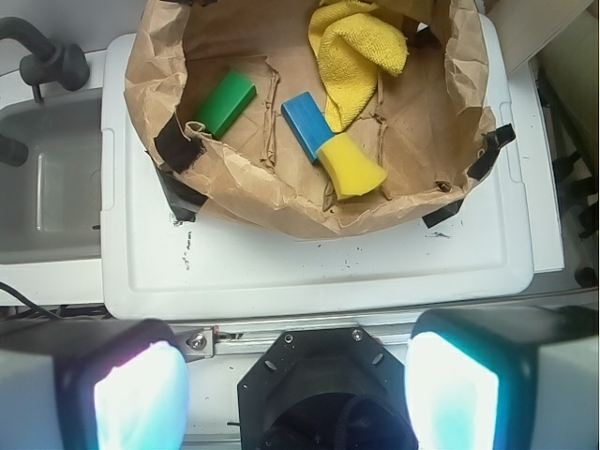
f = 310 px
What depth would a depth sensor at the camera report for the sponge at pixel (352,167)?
25.2 centimetres
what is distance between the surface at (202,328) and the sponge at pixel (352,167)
19.1 centimetres
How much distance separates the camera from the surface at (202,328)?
27.6 centimetres
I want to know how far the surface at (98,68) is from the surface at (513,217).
45.9 centimetres
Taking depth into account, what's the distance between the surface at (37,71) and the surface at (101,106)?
7.7 centimetres
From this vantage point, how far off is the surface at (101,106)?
30.8 centimetres
